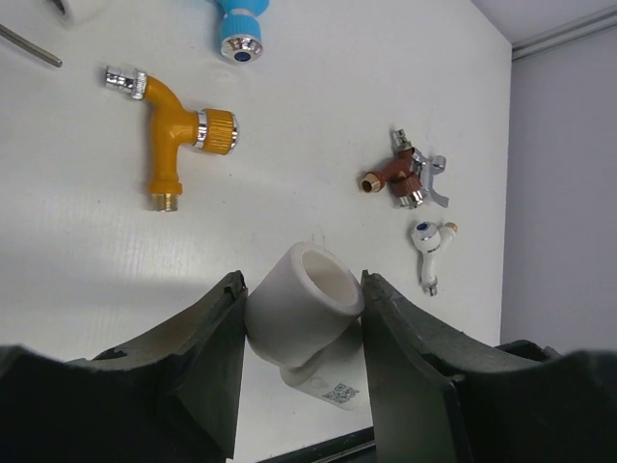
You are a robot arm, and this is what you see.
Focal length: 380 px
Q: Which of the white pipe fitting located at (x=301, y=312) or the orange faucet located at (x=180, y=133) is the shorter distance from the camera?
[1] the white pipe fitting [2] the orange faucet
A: 1
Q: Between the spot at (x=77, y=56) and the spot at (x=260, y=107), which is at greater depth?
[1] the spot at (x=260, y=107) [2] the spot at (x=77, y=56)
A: 1
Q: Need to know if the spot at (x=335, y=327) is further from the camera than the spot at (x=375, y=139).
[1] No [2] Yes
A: 1
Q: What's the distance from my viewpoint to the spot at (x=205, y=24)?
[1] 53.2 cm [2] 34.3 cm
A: 2
